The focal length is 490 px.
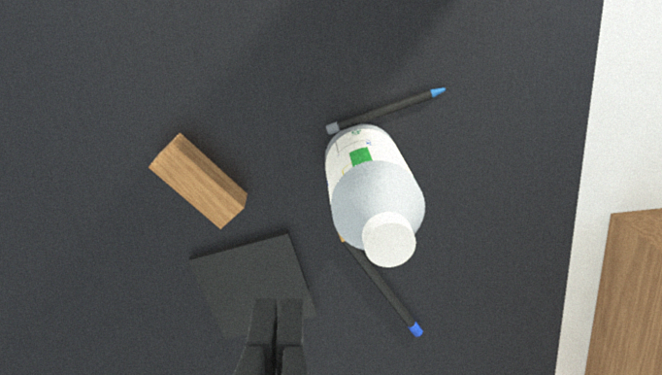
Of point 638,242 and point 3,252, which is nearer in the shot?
point 3,252

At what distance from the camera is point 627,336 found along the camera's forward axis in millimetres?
1429

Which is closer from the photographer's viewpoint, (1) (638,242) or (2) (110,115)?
(2) (110,115)

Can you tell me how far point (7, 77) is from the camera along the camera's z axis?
37.5cm

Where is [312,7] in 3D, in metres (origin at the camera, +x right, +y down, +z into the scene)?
(-0.014, -0.136, 0.369)

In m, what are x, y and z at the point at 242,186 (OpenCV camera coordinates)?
(-0.077, -0.001, 0.423)

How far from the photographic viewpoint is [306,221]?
441 mm

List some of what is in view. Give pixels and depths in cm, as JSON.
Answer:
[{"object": "pencil", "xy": [382, 288], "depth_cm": 46.4}, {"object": "bottle", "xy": [373, 194], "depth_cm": 30.4}, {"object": "pen", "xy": [383, 110], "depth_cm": 39.6}, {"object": "block", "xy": [199, 181], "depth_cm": 38.9}]

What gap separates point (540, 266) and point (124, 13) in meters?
0.427

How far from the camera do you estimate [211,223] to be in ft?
1.431

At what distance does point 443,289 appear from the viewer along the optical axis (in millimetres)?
480

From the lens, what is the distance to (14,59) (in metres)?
0.370

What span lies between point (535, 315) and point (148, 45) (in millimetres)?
440

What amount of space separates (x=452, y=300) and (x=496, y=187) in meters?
0.125

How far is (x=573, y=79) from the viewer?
1.325 feet

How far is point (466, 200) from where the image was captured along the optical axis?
0.442 m

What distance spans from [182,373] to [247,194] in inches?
8.57

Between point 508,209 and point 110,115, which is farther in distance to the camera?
point 508,209
